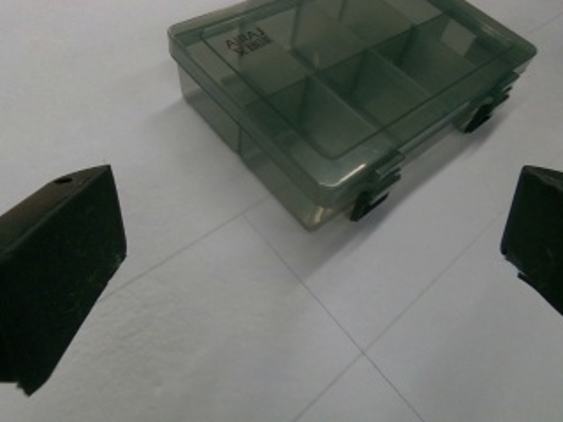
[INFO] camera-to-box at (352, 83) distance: 24.9 cm
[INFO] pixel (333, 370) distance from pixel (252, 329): 4.1 cm
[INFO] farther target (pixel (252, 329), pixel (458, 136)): Pixel (458, 136)
